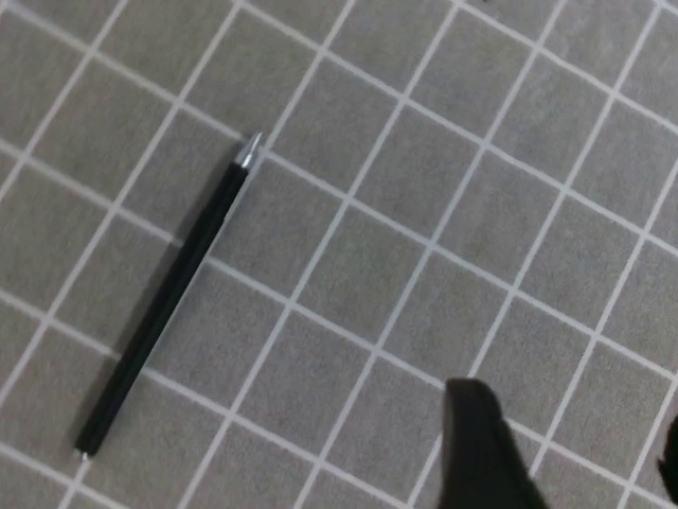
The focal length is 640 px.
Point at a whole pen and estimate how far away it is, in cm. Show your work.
Pixel: (208, 223)
Edges: (80, 455), (257, 133)
Span in pixels = √((257 - 80)² + (455 - 133)²) = 367 px
True span ≈ 14.4 cm
Depth = focal length × true span / span in pixels = 640 × 14.4 / 367 = 25.1 cm
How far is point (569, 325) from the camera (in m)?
0.267
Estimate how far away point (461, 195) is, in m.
0.271
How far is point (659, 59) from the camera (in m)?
0.285
